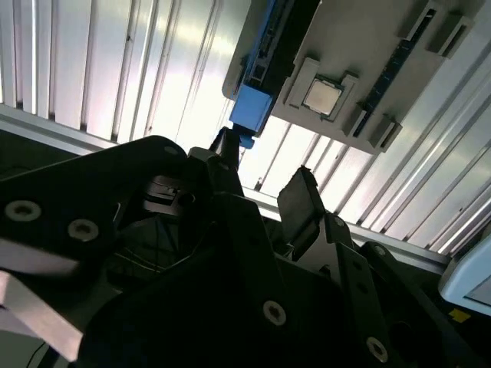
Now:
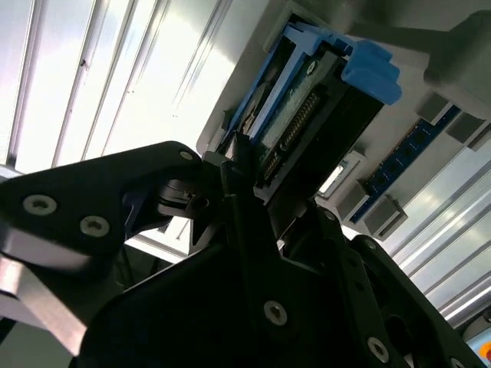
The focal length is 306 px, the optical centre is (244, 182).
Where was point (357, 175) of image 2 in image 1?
[356, 98]
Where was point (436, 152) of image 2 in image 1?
[420, 68]
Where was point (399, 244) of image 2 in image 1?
[404, 160]
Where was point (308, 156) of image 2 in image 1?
[286, 37]
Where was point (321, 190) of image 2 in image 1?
[326, 113]
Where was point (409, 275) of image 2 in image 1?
[419, 190]
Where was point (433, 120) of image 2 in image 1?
[407, 36]
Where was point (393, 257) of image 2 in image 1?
[401, 173]
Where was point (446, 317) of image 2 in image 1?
[462, 229]
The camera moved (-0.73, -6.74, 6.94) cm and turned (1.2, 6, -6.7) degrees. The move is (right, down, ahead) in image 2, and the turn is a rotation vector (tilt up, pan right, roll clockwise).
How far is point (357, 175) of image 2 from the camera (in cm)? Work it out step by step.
In image 1: (356, 98)
Lens distortion: small
Without the rotation = (356, 98) rotated by (-1.2, -6, 6.7) degrees = (329, 119)
Parallax in y = 119 − 175 = -56 px
Pixels from centre = 119 − 182 = -63 px
Depth = (focal length × move down − pixels from centre × move ahead) / parallax = (306 × (-6.74) − (-63) × 6.94) / (-56) = (-2062.44 − (-437.22)) / (-56) = -1625.22 / (-56) = 29.0 cm
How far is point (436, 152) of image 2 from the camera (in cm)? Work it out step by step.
In image 1: (420, 68)
Lens distortion: small
Without the rotation = (420, 68) rotated by (-1.2, -6, 6.7) degrees = (389, 99)
Parallax in y = 99 − 152 = -53 px
Pixels from centre = 99 − 182 = -83 px
Depth = (focal length × move down − pixels from centre × move ahead) / parallax = (306 × (-6.74) − (-83) × 6.94) / (-53) = (-2062.44 − (-576.02)) / (-53) = -1486.42 / (-53) = 28.0 cm
